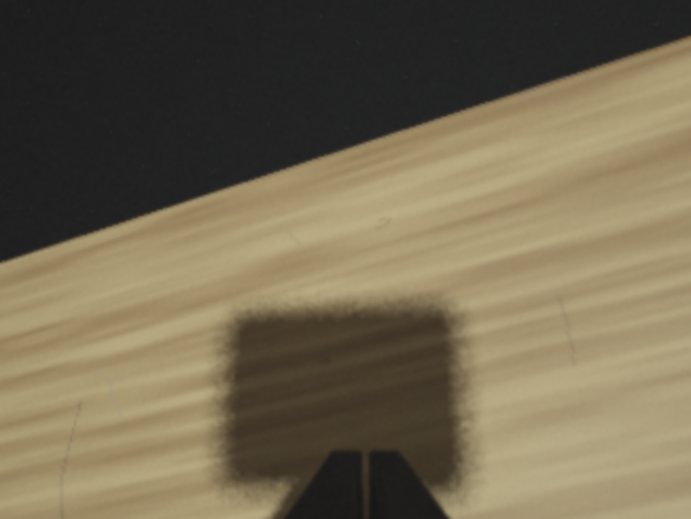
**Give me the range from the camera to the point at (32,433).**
14cm

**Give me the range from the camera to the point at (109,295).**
15cm

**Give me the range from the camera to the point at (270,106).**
107cm

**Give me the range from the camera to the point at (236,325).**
14cm

